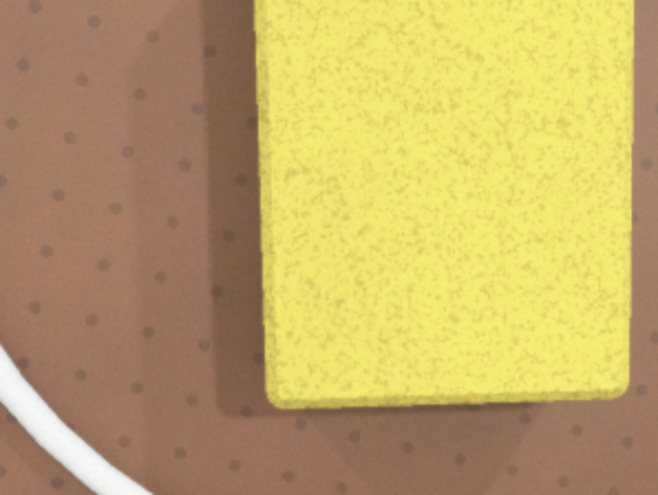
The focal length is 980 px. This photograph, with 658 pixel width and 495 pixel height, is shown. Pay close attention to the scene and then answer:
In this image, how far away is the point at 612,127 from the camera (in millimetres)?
170

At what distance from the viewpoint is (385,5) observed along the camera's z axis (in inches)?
6.64

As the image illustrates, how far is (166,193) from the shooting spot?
203mm

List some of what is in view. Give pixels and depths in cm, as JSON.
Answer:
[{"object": "sponge", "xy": [444, 111], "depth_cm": 16.9}]

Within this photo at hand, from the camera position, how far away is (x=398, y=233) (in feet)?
0.55

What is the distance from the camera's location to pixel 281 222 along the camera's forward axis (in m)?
0.17
